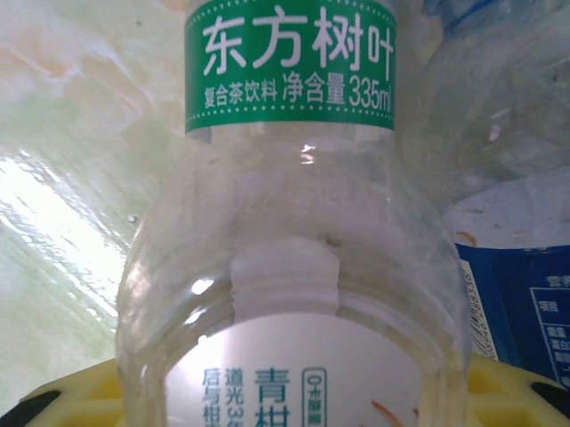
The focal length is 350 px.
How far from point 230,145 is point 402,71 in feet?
0.203

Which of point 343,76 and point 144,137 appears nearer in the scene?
point 343,76

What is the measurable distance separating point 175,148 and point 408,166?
0.070 m

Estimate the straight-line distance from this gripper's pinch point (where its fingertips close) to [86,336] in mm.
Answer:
63

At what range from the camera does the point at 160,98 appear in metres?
0.098

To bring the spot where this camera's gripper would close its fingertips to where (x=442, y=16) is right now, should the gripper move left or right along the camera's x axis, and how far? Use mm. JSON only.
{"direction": "right", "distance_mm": 45}

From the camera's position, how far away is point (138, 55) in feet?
0.313

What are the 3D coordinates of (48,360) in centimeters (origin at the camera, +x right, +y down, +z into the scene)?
(-7.1, 4.4, 10.2)

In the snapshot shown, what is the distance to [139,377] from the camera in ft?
0.209

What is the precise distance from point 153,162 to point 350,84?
5.9 cm

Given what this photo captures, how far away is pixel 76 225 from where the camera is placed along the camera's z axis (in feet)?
0.324

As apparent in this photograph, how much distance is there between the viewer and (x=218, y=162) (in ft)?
0.264

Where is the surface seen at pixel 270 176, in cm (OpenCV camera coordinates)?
(-0.4, -0.8, 7.6)

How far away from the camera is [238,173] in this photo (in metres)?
0.078

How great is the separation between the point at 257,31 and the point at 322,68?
0.016 metres

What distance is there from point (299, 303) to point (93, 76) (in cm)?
8.4

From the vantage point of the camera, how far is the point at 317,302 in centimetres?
6.1

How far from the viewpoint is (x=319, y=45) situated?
2.89 inches

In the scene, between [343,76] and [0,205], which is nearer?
[343,76]

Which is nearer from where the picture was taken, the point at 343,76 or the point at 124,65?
the point at 343,76

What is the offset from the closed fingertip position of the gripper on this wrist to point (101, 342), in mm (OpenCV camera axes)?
(-58, 2, 11)

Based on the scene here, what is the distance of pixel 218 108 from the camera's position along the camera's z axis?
7.7 centimetres

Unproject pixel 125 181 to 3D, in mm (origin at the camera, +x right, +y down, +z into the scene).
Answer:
(-47, -9, 99)

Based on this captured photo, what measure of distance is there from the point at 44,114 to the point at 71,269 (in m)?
0.044
